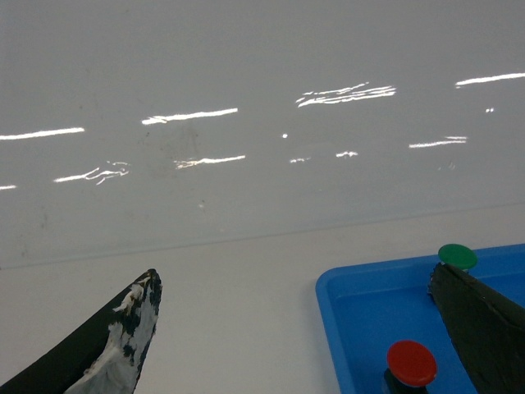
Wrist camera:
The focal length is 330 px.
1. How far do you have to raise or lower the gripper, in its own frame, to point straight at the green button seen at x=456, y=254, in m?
0.165 m down
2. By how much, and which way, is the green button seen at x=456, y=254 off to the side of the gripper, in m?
0.199 m right
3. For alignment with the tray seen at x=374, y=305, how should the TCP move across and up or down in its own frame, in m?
0.120 m right and 0.243 m down
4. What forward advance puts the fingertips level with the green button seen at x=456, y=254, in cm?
approx. 20.9 cm
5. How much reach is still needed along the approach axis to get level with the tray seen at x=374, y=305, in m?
approx. 0.208 m
